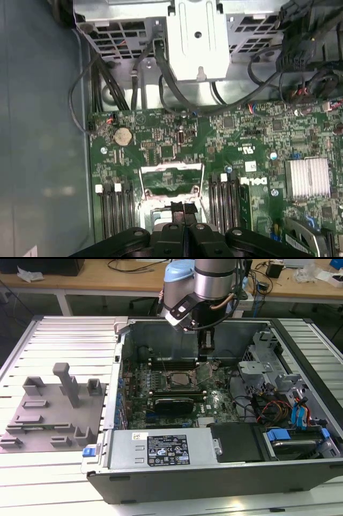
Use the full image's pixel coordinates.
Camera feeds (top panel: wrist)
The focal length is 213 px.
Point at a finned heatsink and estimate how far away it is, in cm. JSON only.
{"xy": [306, 178], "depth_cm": 24.4}
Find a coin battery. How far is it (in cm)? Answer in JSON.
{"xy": [122, 136], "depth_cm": 24.2}
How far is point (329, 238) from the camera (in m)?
0.242
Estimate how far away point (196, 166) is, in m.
0.249
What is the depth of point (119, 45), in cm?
22.0
